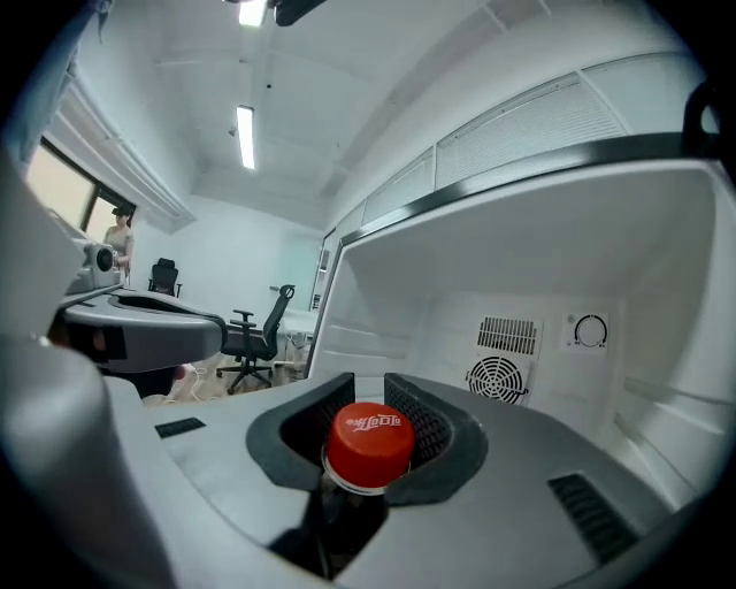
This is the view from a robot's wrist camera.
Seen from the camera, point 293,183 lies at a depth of 3.49 metres.
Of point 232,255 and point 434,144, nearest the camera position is point 434,144.
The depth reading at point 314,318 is 1.88 metres.
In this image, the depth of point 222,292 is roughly 2.80 metres.
